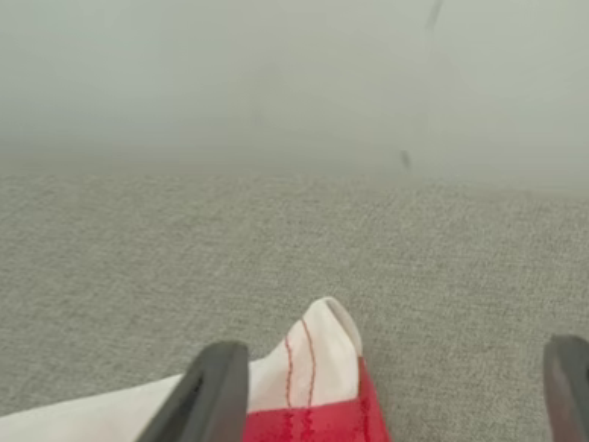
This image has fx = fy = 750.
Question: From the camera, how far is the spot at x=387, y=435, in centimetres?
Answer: ~18.9 centimetres

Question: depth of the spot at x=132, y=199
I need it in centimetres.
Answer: ~33.0 centimetres

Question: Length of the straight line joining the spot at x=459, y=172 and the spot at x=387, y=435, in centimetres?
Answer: ~26.6 centimetres

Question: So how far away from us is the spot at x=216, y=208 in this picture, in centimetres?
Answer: ~31.0 centimetres

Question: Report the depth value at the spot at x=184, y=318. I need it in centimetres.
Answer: ~25.4 centimetres

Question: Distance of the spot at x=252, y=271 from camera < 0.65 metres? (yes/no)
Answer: yes

